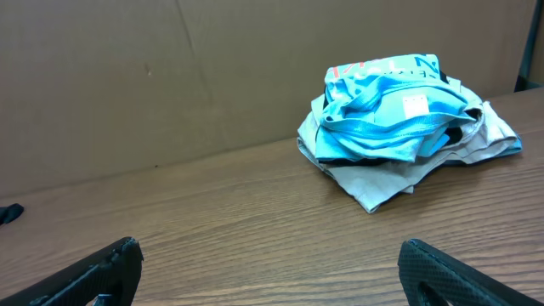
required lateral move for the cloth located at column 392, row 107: right
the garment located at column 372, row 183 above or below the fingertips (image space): above
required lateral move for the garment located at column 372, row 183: right
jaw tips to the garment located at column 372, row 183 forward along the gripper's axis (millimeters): 249
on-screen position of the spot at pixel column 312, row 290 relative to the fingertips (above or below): below
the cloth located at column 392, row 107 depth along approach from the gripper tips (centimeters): 25.4
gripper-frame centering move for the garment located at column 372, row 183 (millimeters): right: 137 and down: 121
